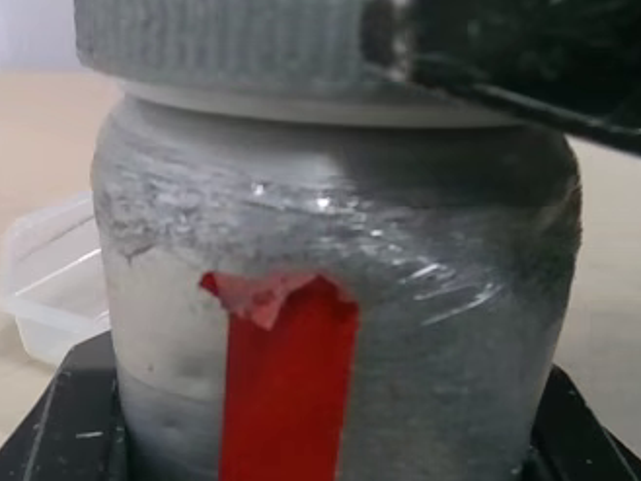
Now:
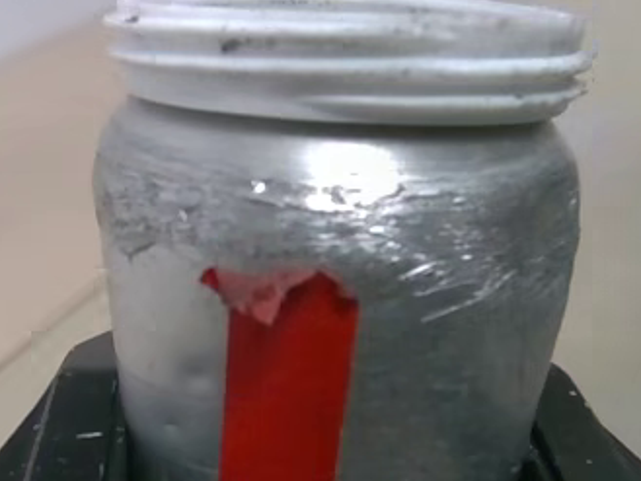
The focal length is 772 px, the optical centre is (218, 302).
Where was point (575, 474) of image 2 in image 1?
on the gripper
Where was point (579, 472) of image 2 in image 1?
on the gripper
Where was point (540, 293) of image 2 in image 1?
on the gripper
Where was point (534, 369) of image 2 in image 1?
on the gripper
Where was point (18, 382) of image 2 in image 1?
out of view
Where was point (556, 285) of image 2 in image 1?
on the gripper
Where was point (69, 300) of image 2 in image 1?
out of view
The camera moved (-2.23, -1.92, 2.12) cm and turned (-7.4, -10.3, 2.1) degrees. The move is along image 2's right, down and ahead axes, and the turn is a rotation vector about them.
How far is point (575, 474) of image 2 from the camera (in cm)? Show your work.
In image 1: it moves with the camera, so can't triangulate
Depth ≈ 6.6 cm
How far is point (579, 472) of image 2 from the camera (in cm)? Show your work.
In image 1: it moves with the camera, so can't triangulate
Depth ≈ 6.6 cm
